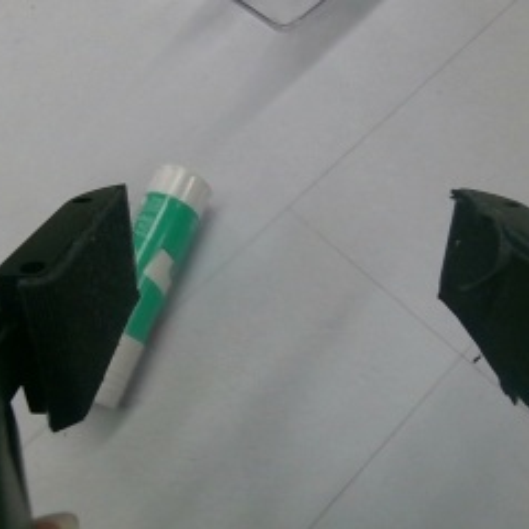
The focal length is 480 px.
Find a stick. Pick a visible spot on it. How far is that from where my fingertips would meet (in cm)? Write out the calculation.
Where the fingertips would meet: pixel (279, 244), depth ~ 10.8 cm
Stick: pixel (162, 247), depth ~ 18.4 cm
Forward = object depth - fingertip depth = 18.4 - 10.8 = 7.6 cm
Right of the fingertips ~ -4.2 cm
Down from the fingertips ~ -0.2 cm
Straight-line distance = sqrt(forward**2 + right**2 + down**2) = sqrt(7.6**2 + (-4.2)**2 + (-0.2)**2) = 8.7 cm
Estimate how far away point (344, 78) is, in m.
0.232
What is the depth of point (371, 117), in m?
0.222
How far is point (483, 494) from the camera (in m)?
0.158
